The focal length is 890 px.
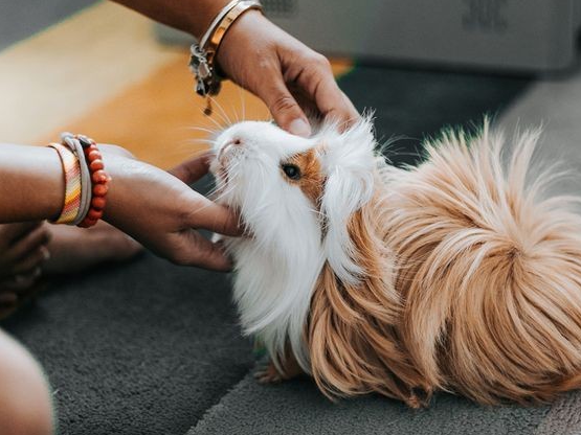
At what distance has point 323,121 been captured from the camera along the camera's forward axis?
0.96 m

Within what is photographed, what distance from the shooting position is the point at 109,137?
167 centimetres

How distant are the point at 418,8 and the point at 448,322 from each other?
1040 millimetres

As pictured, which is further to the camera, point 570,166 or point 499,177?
point 570,166

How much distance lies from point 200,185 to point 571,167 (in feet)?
1.99

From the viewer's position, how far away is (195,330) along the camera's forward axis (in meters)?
1.13

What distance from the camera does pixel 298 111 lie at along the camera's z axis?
957 mm

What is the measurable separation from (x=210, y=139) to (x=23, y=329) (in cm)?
38

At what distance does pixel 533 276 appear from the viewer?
895 mm

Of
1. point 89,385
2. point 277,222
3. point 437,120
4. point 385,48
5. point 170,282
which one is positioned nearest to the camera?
point 277,222

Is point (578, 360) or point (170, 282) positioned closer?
point (578, 360)

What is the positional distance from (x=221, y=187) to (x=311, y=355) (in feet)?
0.63

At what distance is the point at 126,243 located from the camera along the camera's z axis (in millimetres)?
1268

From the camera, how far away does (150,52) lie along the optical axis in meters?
1.99

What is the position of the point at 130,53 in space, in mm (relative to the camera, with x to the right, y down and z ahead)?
(-354, -363, 1997)

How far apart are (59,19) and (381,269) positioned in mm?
1522

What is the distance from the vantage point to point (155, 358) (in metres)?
1.08

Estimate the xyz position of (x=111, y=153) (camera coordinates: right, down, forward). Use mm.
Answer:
(-183, -66, 925)

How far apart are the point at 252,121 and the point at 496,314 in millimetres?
314

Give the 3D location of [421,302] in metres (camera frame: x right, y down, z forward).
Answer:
(0.13, 0.08, 0.88)

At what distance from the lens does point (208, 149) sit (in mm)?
989

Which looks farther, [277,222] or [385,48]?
[385,48]

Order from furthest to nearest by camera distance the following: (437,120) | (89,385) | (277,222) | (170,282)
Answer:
(437,120) > (170,282) > (89,385) > (277,222)
